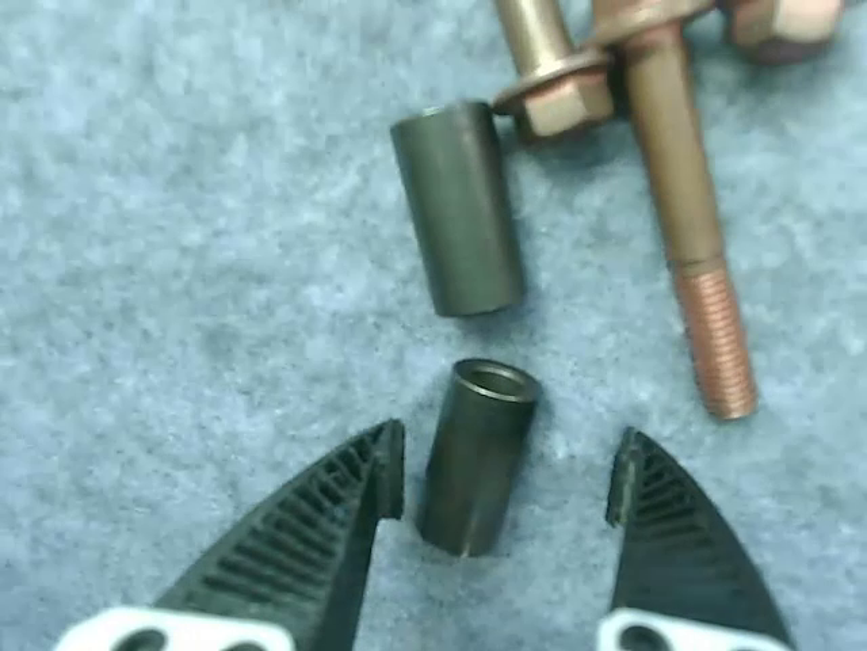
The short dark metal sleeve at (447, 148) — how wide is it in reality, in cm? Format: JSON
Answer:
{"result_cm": 1.6}
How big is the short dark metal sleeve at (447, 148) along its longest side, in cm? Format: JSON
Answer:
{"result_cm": 3.3}
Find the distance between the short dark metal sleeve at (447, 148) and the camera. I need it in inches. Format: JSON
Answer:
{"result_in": 3.8}
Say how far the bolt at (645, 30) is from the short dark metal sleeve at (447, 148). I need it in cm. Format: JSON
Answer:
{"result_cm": 3.3}
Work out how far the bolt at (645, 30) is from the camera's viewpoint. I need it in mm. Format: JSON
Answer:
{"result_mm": 88}
